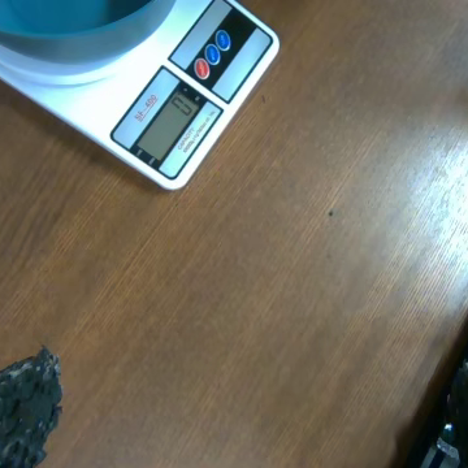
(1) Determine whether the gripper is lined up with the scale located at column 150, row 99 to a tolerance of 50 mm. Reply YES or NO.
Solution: NO
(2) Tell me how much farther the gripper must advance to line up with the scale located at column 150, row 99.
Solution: The scale located at column 150, row 99: 0.250 m.
